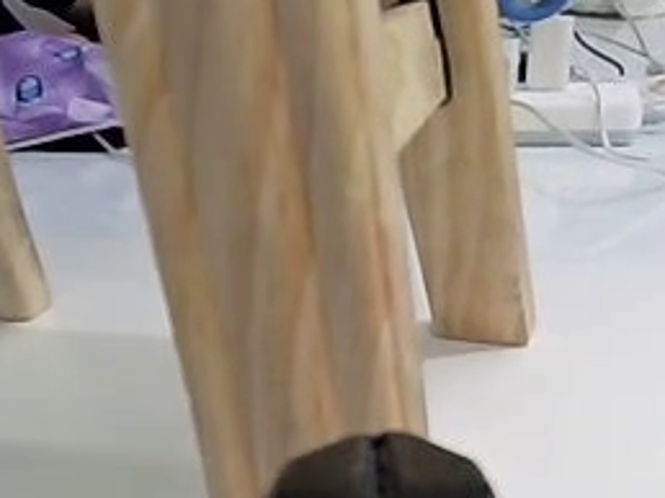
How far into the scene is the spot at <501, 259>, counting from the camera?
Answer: About 27.7 centimetres
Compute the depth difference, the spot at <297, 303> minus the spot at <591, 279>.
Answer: About -21.5 centimetres
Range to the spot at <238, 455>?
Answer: About 13.7 centimetres
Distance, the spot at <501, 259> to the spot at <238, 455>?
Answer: About 16.3 centimetres
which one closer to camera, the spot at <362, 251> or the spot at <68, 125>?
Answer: The spot at <362, 251>
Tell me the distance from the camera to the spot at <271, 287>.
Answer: About 13.1 centimetres
